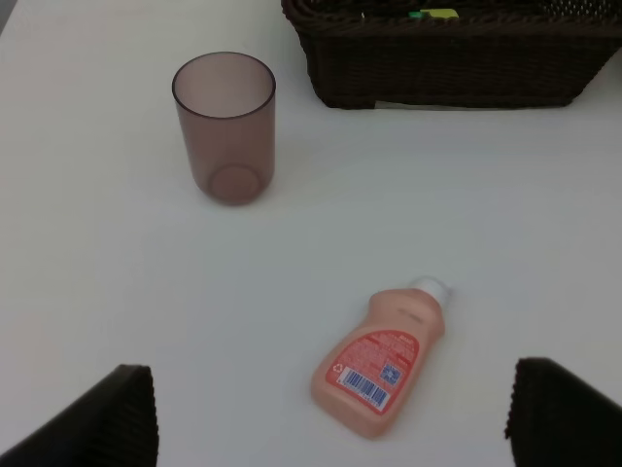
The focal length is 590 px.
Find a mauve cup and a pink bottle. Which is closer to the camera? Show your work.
Mauve cup: at (224, 89), depth ~ 43.8 cm
Pink bottle: at (363, 381), depth ~ 35.5 cm
Compare the depths: 35.5 < 43.8
Closer: pink bottle
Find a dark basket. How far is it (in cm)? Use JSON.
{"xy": [510, 53], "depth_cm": 47.4}
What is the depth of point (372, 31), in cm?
44.5
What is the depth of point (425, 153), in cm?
50.8
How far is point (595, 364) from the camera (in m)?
0.40
